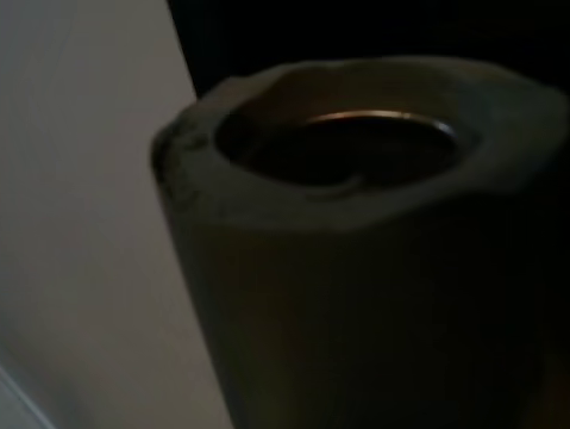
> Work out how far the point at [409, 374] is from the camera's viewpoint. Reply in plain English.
Roughly 6.7 centimeters.
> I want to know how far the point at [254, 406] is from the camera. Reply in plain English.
7.4 centimeters, roughly.
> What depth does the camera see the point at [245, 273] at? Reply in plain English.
Estimated at 6.3 centimeters.
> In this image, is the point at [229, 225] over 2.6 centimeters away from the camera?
Yes
